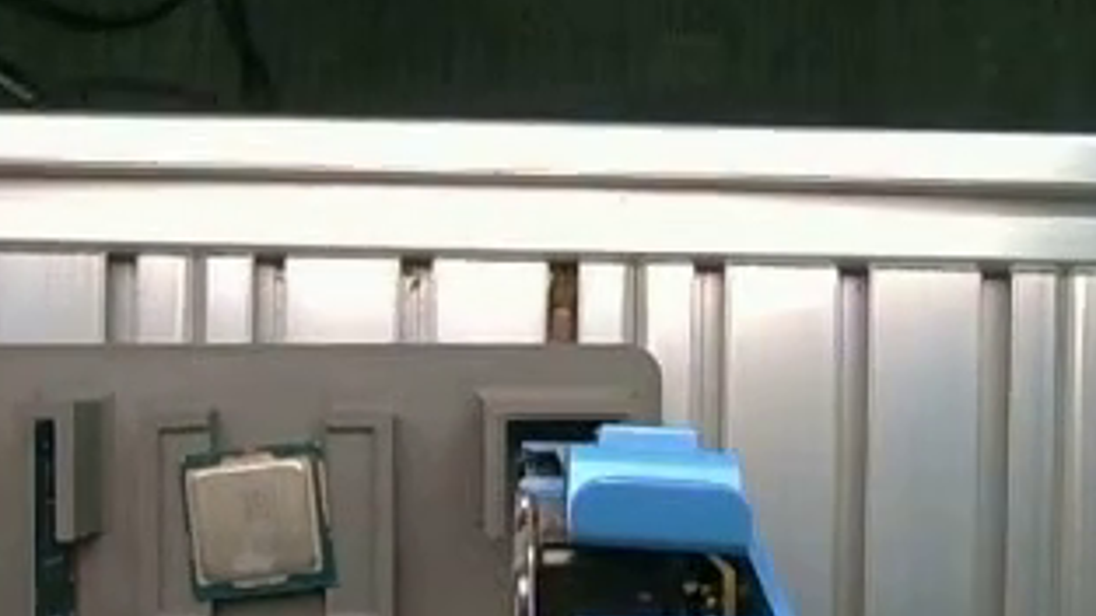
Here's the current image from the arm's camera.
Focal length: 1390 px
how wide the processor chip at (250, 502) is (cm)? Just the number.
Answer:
3.5
